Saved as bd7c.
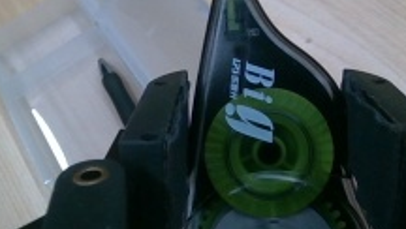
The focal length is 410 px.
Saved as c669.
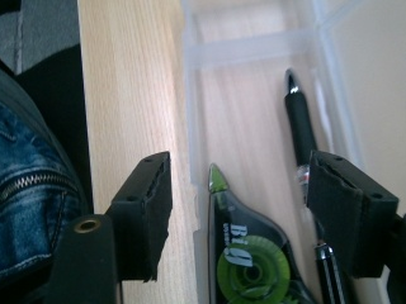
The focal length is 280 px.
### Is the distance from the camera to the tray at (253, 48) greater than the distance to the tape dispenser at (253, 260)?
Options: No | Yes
Yes

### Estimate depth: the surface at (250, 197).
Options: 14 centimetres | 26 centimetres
14 centimetres

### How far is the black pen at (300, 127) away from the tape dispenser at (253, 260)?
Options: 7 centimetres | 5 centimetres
7 centimetres

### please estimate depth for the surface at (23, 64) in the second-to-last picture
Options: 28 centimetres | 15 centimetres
28 centimetres

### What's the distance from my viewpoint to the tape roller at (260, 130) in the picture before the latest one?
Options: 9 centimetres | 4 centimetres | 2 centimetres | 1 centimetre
9 centimetres

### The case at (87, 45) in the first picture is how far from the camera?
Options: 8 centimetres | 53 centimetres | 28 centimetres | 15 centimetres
28 centimetres

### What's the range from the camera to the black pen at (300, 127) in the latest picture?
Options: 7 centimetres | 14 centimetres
14 centimetres

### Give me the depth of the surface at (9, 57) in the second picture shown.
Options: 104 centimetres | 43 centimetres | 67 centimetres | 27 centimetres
104 centimetres

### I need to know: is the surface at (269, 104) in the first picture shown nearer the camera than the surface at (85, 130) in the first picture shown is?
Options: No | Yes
Yes

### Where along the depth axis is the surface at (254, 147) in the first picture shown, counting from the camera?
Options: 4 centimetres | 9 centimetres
9 centimetres

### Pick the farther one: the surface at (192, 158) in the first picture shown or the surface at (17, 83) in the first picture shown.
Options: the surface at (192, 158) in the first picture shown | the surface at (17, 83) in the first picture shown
the surface at (17, 83) in the first picture shown

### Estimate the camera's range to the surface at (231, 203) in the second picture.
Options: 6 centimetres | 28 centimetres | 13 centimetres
13 centimetres

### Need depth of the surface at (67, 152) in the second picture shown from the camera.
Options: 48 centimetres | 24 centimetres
24 centimetres

